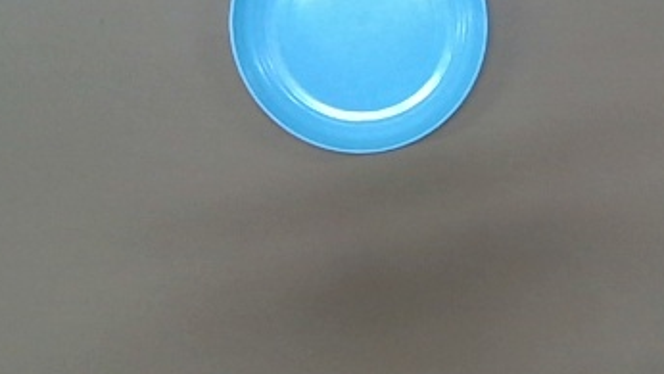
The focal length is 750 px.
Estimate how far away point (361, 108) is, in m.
0.60
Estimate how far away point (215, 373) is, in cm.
64.1
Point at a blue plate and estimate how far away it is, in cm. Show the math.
Position in the image: (359, 18)
Endpoints: (231, 23), (486, 23)
Span in the image = 486 − 231 = 255 px
Physical span ≈ 19.6 cm
Depth = focal length × physical span ÷ span in the image = 750 × 19.6 ÷ 255 = 57.6 cm
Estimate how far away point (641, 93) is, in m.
0.61
